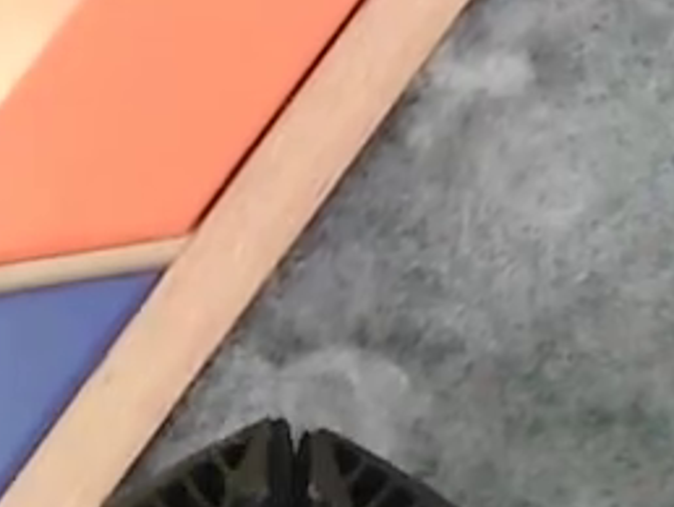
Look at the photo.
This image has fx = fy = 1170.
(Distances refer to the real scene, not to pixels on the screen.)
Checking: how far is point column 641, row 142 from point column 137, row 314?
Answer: I get 7.0 centimeters.
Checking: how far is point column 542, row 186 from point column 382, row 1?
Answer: Close to 3.2 centimeters.
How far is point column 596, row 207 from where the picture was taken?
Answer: It's 15.5 centimeters away.
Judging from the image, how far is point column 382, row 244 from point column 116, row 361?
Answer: Estimated: 3.7 centimeters.
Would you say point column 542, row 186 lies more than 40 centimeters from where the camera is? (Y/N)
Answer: N
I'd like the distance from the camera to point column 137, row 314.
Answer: Around 14.0 centimeters.
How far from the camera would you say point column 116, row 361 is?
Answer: The depth is 13.9 centimeters.
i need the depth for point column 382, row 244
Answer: Maybe 15.2 centimeters.
